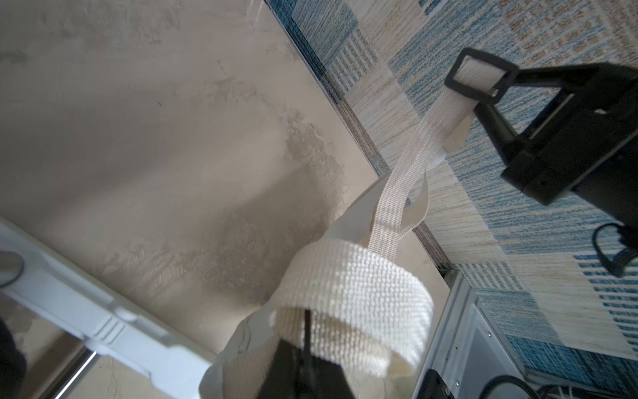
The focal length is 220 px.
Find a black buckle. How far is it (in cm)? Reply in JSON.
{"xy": [464, 90], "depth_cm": 17.8}
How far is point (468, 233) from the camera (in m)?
0.46
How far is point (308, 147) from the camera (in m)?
0.39
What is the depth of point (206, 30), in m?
0.34
